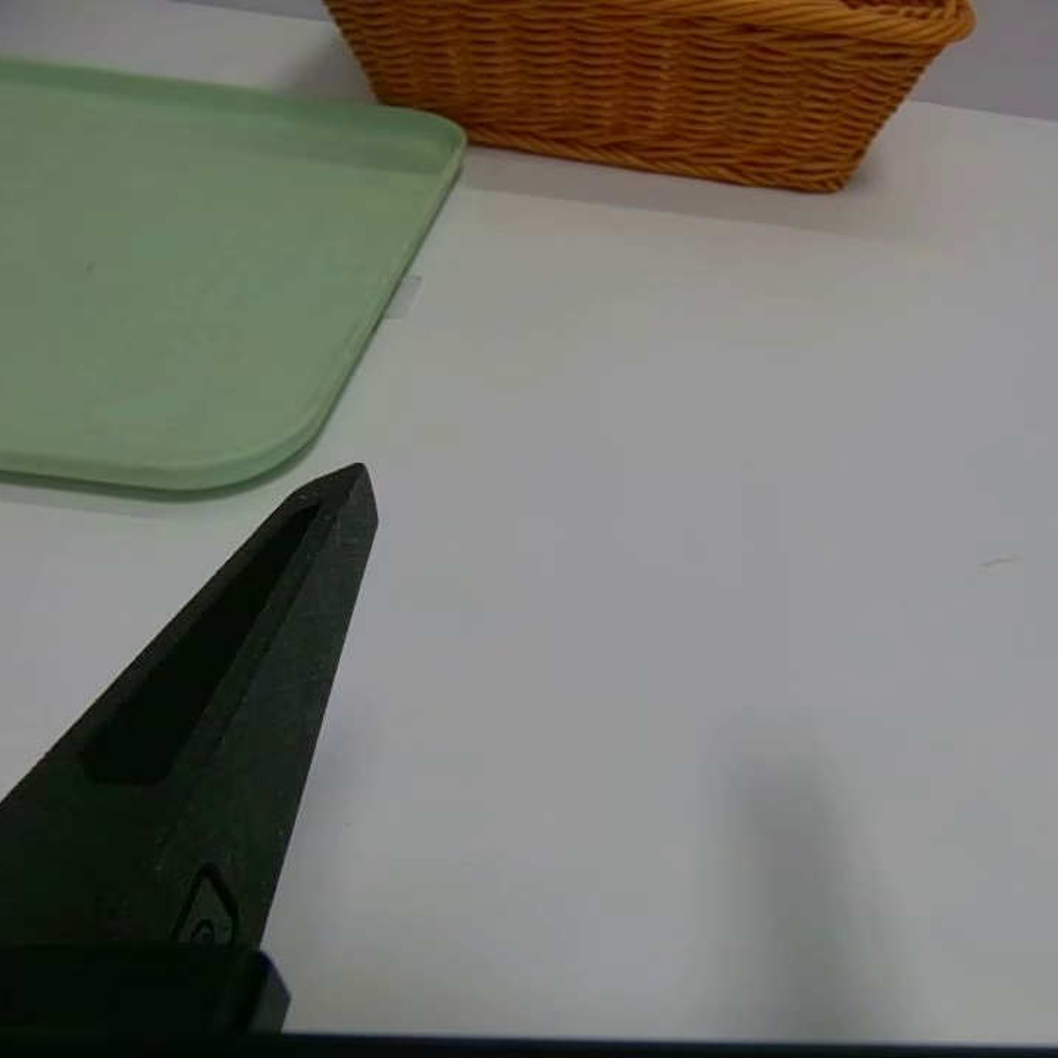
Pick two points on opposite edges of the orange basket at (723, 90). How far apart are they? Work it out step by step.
Physical span ≈ 23.8 cm
Edge pixels: (375, 95), (905, 95)
Apparent span = 905 − 375 = 530 px
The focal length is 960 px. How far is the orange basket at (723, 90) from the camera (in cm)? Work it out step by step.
Distance = focal length × physical span ÷ apparent span = 960 × 23.8 ÷ 530 = 43.1 cm
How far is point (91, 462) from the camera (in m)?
0.26
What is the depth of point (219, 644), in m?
0.09
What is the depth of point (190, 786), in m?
0.07
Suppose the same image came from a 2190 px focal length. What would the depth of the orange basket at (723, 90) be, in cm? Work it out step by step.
Distance = focal length × physical span ÷ apparent span = 2190 × 23.8 ÷ 530 = 98.3 cm
